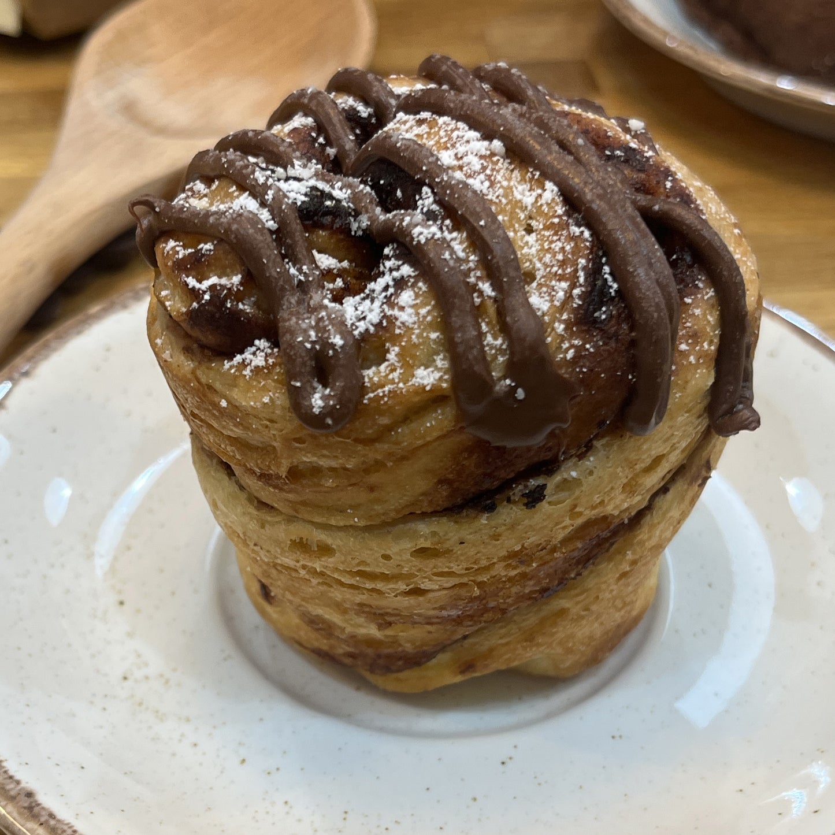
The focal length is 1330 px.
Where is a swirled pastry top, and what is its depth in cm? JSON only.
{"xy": [448, 256], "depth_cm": 15.1}
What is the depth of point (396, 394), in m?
0.15
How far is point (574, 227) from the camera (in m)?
0.16
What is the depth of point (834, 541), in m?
0.21
